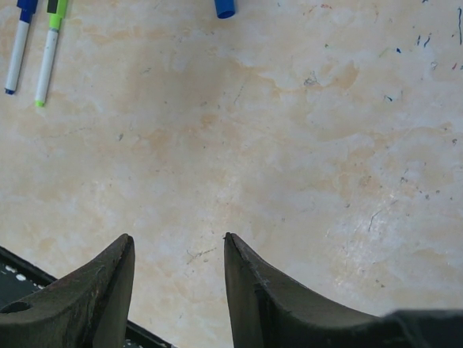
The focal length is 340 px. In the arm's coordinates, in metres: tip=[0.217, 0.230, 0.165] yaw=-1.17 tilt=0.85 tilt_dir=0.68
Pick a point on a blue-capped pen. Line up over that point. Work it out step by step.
Blue-capped pen: pixel (21, 35)
Going straight down, the gripper lands at: (235, 205)
Gap right in the image ≈ -0.207 m
Gap up in the image ≈ 0.162 m
Image right, in the arm's axes = (cos(yaw), sin(yaw)) = (cos(-1.17), sin(-1.17)) = (0.390, -0.921)
Image up, in the arm's axes = (-sin(yaw), cos(yaw)) = (0.921, 0.390)
Move = gap right × image right + gap up × image up = -0.207 × (0.390, -0.921) + 0.162 × (0.921, 0.390) = (0.068, 0.254) m
Goal = tip + move = (0.217, 0.230) + (0.068, 0.254) = (0.285, 0.484) m
Distance to move = √(0.068² + 0.254²) = 0.263 m
Lined up to begin with (within 0.02 m)? 0.263 ≥ 0.02, so no
